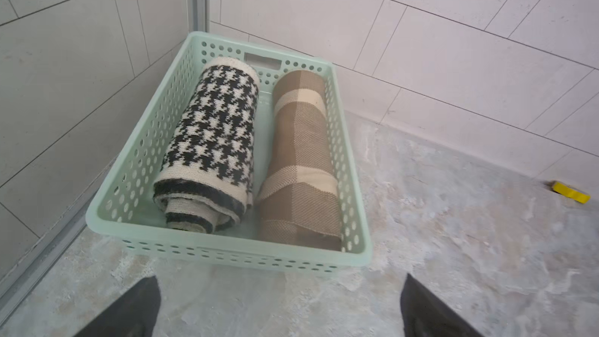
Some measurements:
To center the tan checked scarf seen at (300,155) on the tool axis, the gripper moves 24 millimeters to the right and 73 millimeters down.
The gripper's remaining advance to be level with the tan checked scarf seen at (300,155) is 212 millimeters.
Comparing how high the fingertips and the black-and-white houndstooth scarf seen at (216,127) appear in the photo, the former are lower.
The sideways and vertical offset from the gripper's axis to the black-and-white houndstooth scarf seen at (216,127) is 82 millimeters to the left and 43 millimeters down.
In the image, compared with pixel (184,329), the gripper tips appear higher.
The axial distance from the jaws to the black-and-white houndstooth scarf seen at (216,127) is 224 millimeters.
